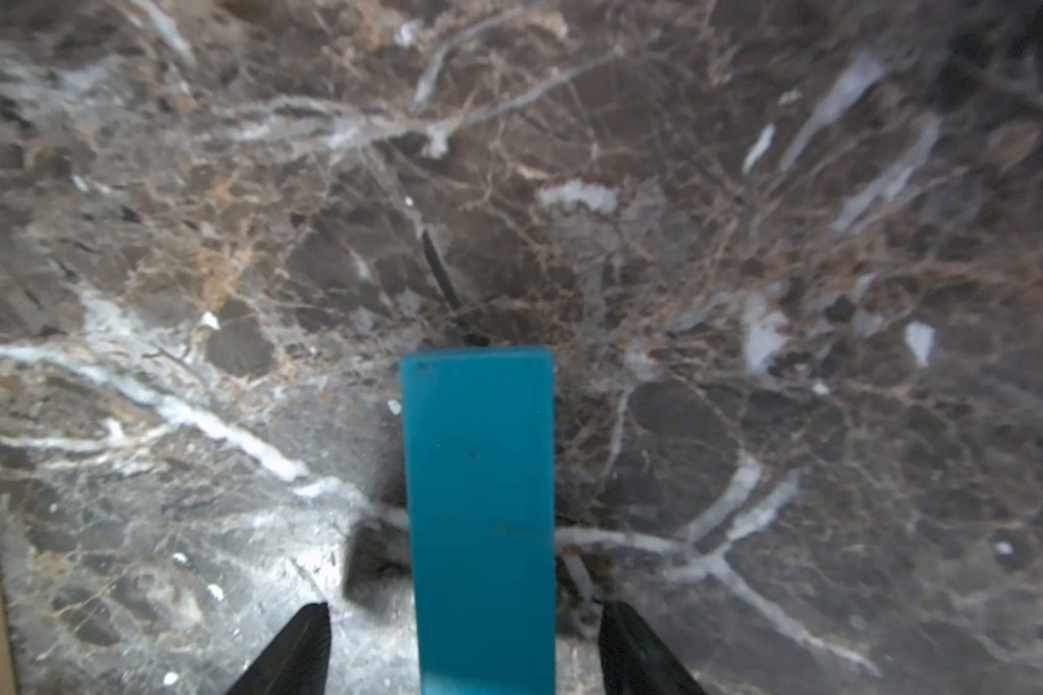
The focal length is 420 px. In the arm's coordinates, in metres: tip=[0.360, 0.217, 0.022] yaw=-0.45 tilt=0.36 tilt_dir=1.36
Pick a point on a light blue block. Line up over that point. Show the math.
Light blue block: at (476, 395)
Going straight down, the gripper lands at: (462, 623)
Error right in the picture ≈ 0.003 m
Error up in the picture ≈ 0.050 m
Picture right, in the arm's axes = (cos(yaw), sin(yaw)) = (cos(-0.45), sin(-0.45)) = (0.900, -0.435)
Picture up, in the arm's axes = (-sin(yaw), cos(yaw)) = (0.435, 0.900)
Move = error right × picture right + error up × picture up = 0.003 × (0.900, -0.435) + 0.050 × (0.435, 0.900) = (0.024, 0.044) m
Target = tip + move = (0.360, 0.217) + (0.024, 0.044) = (0.384, 0.261) m
Distance to move = √(0.024² + 0.044²) = 0.050 m
Lined up to begin with (within 0.02 m)? 0.050 ≥ 0.02, so no
